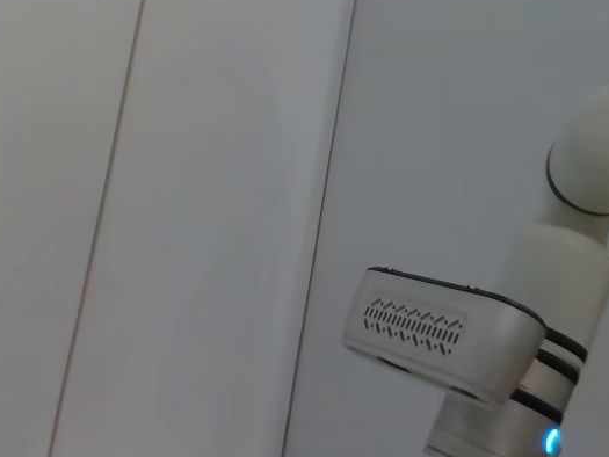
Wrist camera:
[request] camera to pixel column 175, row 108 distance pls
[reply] 58.9 centimeters
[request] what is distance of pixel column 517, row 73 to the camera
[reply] 75.4 centimeters
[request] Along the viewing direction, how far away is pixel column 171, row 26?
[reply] 57.8 centimeters
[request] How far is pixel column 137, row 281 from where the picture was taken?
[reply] 56.3 centimeters
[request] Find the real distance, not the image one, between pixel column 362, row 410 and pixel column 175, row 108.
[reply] 38.7 centimeters
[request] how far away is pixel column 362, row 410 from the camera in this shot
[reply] 76.8 centimeters
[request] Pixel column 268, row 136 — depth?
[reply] 71.5 centimeters
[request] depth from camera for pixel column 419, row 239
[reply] 77.2 centimeters
